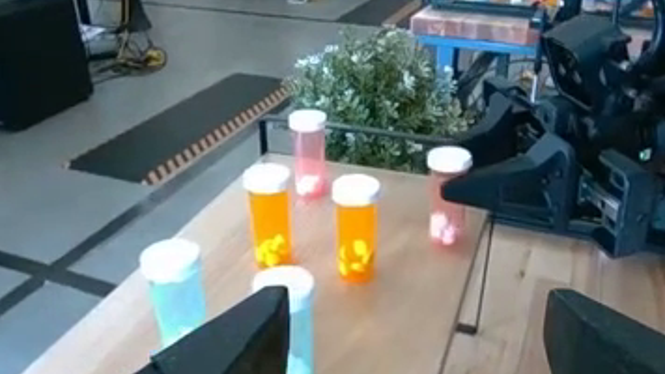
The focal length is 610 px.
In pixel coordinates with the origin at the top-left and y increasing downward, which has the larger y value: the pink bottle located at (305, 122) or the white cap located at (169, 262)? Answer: The white cap
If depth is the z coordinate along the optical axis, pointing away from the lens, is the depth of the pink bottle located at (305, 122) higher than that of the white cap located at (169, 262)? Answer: Yes
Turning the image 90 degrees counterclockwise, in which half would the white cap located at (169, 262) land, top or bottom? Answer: Bottom
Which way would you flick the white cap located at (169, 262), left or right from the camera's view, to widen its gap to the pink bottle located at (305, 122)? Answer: Left
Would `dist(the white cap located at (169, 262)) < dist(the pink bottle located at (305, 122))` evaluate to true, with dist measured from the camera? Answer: Yes
